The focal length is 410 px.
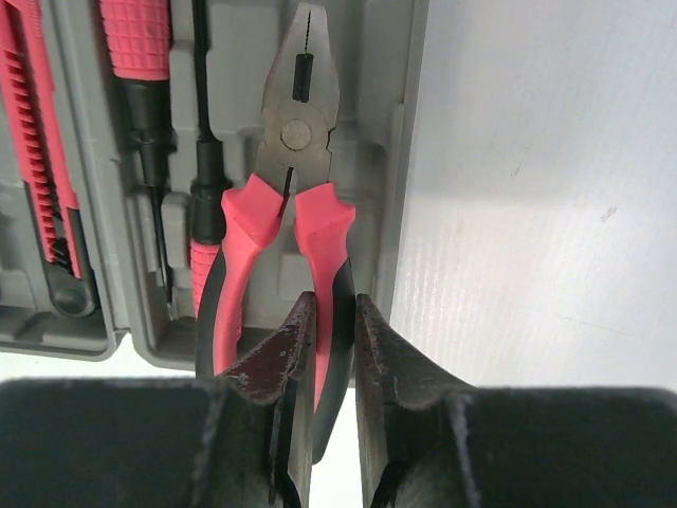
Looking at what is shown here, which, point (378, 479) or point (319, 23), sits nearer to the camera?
point (378, 479)

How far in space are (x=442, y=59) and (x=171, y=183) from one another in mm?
122

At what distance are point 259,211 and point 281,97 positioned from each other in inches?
1.39

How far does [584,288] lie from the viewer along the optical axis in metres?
0.20

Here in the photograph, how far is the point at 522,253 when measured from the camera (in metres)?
0.19

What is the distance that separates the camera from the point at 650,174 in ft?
0.57

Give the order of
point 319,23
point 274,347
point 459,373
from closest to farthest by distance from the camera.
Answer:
point 274,347 → point 319,23 → point 459,373

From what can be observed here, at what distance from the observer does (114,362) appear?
23.4cm

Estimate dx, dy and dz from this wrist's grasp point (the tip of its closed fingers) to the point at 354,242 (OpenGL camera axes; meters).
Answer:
(0.008, 0.022, -0.037)

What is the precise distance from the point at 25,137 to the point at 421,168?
164 millimetres

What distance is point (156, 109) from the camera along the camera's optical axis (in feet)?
0.52

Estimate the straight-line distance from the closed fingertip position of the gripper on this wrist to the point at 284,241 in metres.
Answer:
0.05

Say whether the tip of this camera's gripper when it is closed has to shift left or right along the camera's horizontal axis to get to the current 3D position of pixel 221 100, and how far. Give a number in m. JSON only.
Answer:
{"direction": "left", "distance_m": 0.044}

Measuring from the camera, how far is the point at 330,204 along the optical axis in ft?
0.43

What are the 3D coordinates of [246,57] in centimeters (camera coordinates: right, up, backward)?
(-3.4, 7.1, -14.8)

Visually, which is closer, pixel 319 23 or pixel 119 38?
pixel 319 23

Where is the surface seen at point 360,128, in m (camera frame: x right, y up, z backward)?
(0.007, 0.048, -0.157)

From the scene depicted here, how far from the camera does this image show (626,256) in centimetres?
18.9

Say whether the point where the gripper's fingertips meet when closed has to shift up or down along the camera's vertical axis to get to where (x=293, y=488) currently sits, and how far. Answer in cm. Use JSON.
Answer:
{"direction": "down", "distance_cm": 2.3}

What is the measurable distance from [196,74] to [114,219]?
0.07m

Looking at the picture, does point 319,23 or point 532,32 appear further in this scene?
point 532,32

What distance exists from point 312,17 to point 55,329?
19.3 centimetres

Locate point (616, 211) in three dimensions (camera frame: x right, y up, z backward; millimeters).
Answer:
(121, 19, -181)

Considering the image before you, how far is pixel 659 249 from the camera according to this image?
0.19 m

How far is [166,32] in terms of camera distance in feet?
0.49

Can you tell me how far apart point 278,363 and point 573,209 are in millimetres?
157

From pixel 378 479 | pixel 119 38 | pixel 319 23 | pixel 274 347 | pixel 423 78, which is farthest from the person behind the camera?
pixel 423 78
